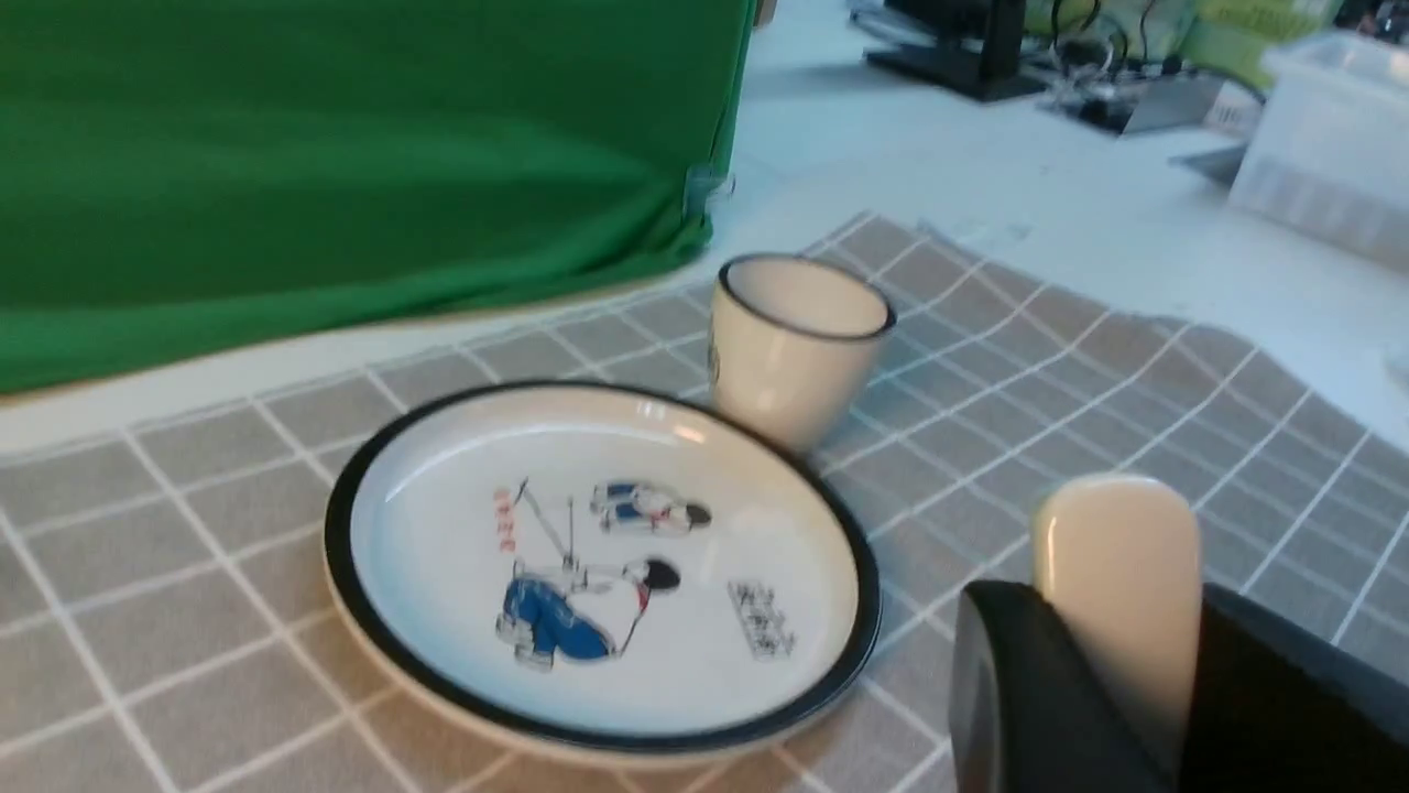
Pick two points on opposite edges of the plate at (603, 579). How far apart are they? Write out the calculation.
Real span ≈ 17.7 cm
Opposite edges: (325, 536), (879, 615)
Span in the image = sqrt((879 - 325)^2 + (615 - 536)^2) = 560 px
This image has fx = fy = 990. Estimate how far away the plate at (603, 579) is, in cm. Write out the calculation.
Depth = focal length * real span / span in the image = 990 * 17.7 / 560 = 31.3 cm
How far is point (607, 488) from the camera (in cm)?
37.9
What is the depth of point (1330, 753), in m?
0.084
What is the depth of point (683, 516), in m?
0.376
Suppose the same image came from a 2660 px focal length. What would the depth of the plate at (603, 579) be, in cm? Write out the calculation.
Depth = focal length * real span / span in the image = 2660 * 17.7 / 560 = 84.1 cm
